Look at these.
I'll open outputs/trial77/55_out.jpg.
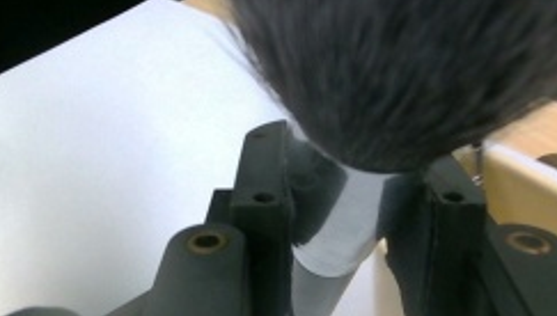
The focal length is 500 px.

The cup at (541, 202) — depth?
9.0 inches
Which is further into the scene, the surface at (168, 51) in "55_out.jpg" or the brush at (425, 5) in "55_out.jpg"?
the surface at (168, 51) in "55_out.jpg"
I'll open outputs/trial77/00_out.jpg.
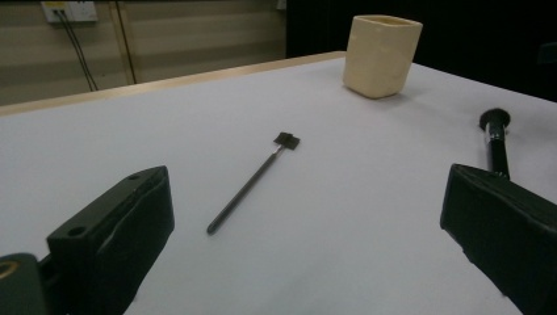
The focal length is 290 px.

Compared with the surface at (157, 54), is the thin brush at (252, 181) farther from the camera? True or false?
false
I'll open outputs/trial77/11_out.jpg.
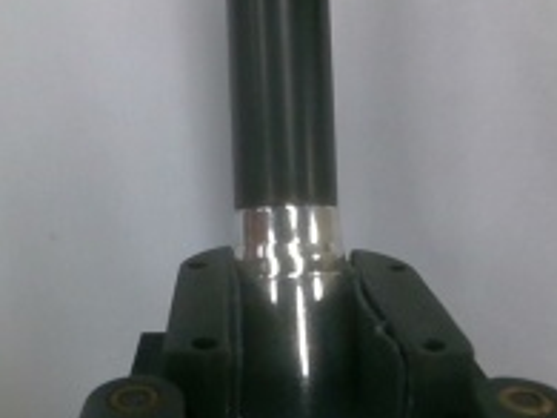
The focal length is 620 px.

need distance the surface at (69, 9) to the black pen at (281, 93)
3.1 inches
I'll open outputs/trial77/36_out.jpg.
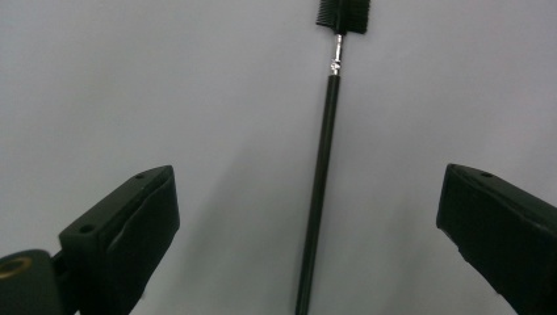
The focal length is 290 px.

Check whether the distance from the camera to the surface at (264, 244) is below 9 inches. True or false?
true
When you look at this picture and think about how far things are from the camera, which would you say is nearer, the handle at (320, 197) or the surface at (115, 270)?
the surface at (115, 270)
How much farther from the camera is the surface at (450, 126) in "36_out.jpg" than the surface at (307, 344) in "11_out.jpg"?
2.0 inches
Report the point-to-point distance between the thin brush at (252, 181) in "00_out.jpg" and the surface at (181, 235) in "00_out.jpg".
3.1 inches
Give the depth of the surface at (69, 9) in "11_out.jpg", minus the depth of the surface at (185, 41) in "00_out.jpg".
-52.6 inches
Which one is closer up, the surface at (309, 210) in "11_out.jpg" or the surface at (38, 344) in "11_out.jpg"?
the surface at (309, 210) in "11_out.jpg"
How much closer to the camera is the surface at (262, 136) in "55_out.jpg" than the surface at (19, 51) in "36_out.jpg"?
1.2 inches
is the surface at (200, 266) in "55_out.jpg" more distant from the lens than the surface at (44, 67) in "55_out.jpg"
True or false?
false
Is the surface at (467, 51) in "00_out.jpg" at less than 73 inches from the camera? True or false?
true
